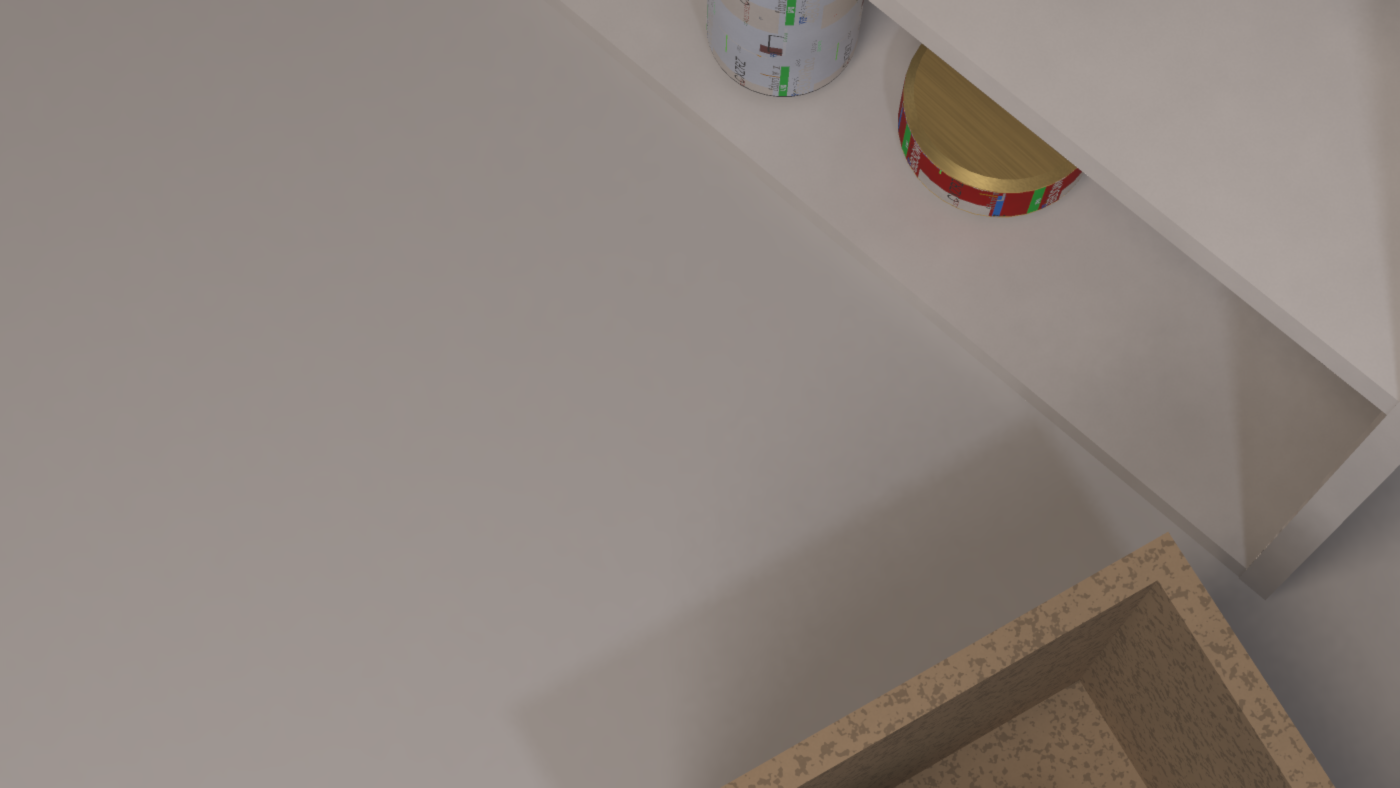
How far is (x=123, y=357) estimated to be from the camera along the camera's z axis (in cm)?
101.9

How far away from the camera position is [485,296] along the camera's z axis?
3.375 ft

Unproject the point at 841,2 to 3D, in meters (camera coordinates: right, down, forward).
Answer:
(0.057, -0.157, 0.972)

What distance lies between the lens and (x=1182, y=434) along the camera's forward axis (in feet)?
3.273

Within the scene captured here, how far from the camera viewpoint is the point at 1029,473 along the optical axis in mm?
1006

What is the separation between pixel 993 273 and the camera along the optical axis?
1.019 metres

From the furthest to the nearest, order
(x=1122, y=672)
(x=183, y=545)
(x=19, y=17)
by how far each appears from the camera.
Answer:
(x=19, y=17) → (x=183, y=545) → (x=1122, y=672)

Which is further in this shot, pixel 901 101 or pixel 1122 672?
pixel 901 101

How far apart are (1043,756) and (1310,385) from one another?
0.192 metres

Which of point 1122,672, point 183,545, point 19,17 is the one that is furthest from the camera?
point 19,17

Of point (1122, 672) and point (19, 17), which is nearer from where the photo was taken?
point (1122, 672)

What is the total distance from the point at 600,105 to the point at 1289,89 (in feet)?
1.139

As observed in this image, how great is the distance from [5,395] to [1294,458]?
0.536 meters

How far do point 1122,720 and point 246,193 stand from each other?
0.430 meters

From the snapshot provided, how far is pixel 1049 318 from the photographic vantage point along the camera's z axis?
101.3 centimetres

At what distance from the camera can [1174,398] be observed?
3.289 ft

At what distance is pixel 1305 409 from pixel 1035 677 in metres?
0.200

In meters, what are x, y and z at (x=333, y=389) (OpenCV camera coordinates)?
(-0.154, -0.002, 1.015)

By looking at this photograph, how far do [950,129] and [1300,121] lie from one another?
8.68 inches

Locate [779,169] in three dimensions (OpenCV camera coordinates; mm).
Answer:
(34, -96, 1033)

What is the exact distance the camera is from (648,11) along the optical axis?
1056 millimetres

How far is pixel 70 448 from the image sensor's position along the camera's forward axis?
1.006 metres

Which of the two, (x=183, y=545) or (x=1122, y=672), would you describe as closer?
(x=1122, y=672)
